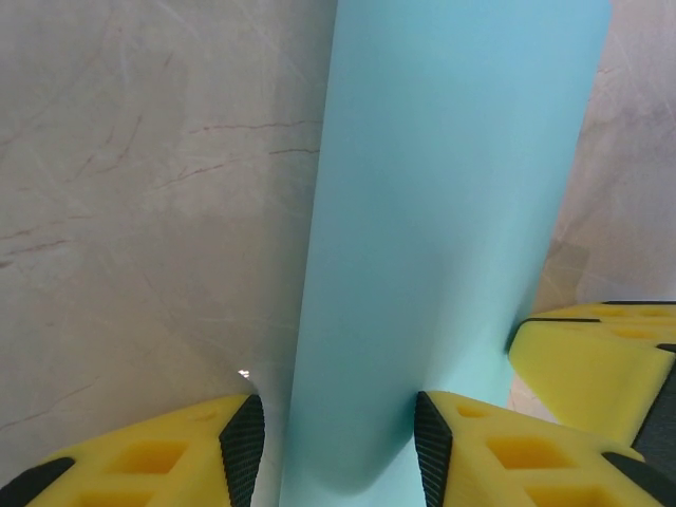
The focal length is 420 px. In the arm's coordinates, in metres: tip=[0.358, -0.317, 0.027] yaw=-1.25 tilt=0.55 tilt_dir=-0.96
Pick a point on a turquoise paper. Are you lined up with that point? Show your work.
Turquoise paper: at (456, 100)
Where the gripper would land: (328, 403)
Error right in the picture: about 0.030 m
Error up in the picture: about 0.066 m
Picture right, in the arm's axes = (cos(yaw), sin(yaw)) = (cos(-1.25), sin(-1.25)) = (0.315, -0.949)
Picture up, in the arm's axes = (-sin(yaw), cos(yaw)) = (0.949, 0.315)
Move = error right * picture right + error up * picture up = 0.030 * (0.315, -0.949) + 0.066 * (0.949, 0.315) = (0.072, -0.008) m
Target = tip + move = (0.358, -0.317) + (0.072, -0.008) = (0.430, -0.325) m
Length of the move = sqrt(0.072^2 + (-0.008)^2) = 0.072 m
Lined up (within 0.02 m)? 0.072 >= 0.02, so no
